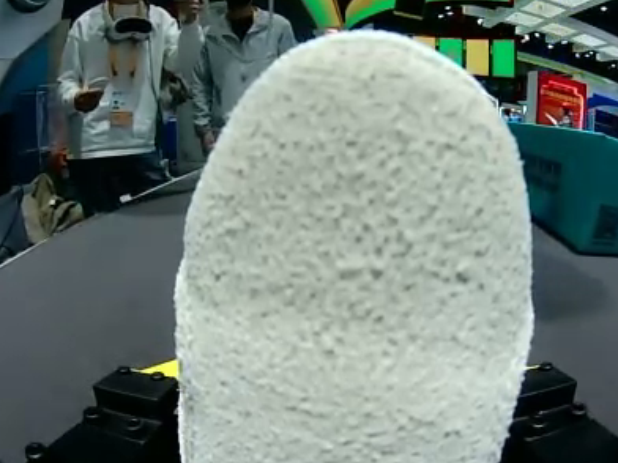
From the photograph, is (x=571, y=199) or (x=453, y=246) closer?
(x=453, y=246)

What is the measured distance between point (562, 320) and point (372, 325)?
0.727 ft

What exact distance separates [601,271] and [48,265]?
0.559 metres

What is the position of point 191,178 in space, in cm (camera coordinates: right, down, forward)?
(-23.8, -10.6, 64.2)

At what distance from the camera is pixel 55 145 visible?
5.963 feet

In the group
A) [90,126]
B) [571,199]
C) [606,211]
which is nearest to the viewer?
[606,211]

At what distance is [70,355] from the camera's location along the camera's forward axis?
150 millimetres

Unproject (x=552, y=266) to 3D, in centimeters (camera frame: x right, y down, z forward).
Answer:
(23.7, 3.5, 26.3)

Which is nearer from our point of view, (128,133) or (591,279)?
(591,279)

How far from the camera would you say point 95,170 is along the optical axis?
104.5 cm

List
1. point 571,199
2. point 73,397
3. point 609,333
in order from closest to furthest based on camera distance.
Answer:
point 73,397
point 609,333
point 571,199

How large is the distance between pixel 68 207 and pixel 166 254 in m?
1.561

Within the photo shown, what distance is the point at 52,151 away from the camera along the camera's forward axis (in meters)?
1.793

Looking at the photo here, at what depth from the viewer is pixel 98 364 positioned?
5.80 inches

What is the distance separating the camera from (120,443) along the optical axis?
0.052m

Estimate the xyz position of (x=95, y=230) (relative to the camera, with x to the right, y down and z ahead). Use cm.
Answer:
(-26.1, -0.1, 34.8)

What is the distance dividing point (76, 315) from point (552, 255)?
43.4 centimetres

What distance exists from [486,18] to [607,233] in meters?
7.416

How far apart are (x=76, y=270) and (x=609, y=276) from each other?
0.516 m

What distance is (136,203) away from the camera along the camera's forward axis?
46.3 centimetres

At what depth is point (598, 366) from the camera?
13.1 cm

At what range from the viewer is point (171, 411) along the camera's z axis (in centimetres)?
7.3

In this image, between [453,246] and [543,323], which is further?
[543,323]
